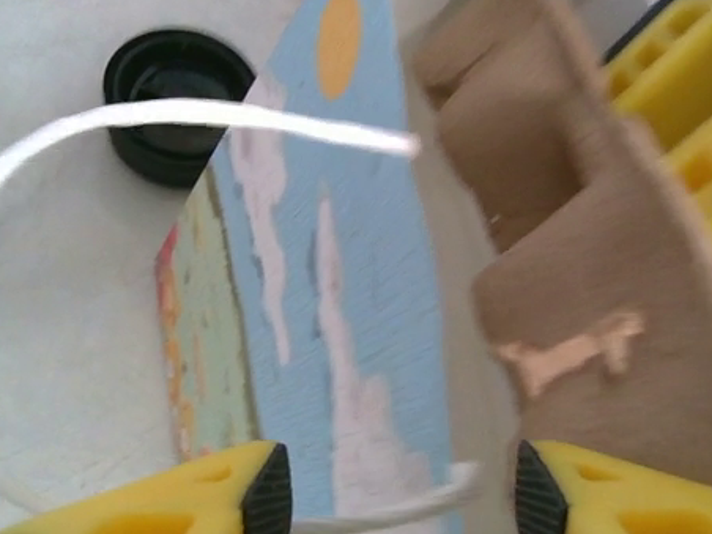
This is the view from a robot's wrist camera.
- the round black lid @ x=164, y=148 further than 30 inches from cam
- no
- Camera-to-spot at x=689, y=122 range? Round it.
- about 6 inches
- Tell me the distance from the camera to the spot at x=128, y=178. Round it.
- about 16 inches
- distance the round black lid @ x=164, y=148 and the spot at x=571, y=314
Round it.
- about 12 inches
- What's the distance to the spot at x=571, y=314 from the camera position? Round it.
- about 4 inches
